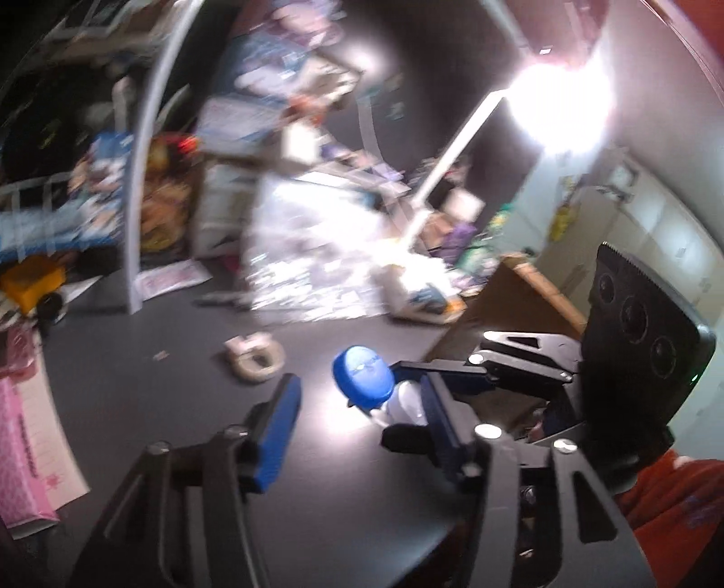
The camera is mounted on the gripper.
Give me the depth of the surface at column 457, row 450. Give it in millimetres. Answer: 75 mm
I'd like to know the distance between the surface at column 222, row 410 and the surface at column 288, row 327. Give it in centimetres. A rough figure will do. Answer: 13 cm
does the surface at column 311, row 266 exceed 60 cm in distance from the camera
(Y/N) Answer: N
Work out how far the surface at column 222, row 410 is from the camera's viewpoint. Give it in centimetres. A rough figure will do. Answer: 20 cm
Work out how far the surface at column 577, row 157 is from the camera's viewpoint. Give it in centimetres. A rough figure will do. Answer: 133 cm
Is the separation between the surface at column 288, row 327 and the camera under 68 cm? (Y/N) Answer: Y
